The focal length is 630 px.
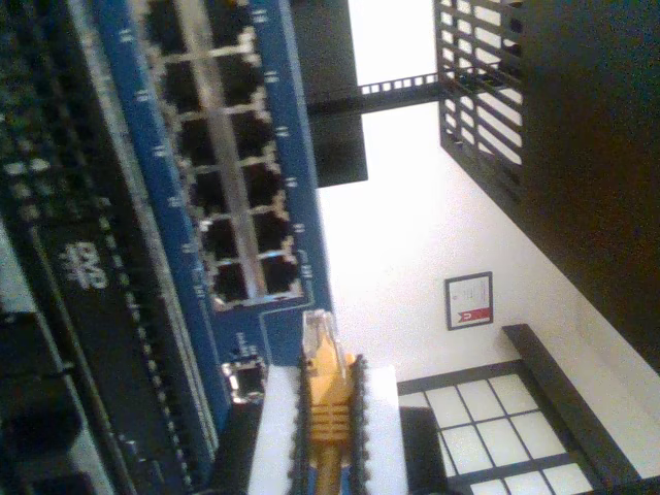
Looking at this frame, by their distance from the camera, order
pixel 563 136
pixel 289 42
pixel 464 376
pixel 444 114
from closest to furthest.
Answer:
1. pixel 289 42
2. pixel 563 136
3. pixel 444 114
4. pixel 464 376

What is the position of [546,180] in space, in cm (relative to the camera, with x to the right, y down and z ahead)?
(13.3, -4.1, 40.5)

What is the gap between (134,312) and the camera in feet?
0.555

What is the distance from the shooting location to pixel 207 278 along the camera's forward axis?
182 mm

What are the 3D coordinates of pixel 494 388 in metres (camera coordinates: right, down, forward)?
(1.303, 1.192, 5.255)

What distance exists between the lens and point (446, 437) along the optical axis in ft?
15.232

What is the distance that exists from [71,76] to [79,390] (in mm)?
88

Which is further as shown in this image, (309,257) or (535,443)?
(535,443)

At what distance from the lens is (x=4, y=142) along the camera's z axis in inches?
5.65

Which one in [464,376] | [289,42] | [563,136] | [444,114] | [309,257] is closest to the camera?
[289,42]

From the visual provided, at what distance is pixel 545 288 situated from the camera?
5963mm

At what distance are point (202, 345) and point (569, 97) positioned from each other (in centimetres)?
26.1

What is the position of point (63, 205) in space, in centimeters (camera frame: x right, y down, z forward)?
(-6.6, -1.0, 15.3)

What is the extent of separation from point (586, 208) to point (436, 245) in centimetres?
496.8

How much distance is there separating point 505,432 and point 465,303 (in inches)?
59.82

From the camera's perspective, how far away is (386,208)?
4959 mm

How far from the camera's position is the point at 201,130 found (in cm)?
16.3

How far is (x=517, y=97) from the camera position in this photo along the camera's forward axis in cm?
45.2

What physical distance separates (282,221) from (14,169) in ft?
0.223

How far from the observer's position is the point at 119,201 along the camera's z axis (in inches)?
6.09

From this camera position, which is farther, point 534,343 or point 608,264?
point 534,343

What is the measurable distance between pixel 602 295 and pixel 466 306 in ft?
18.798

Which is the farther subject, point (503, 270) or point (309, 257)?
point (503, 270)
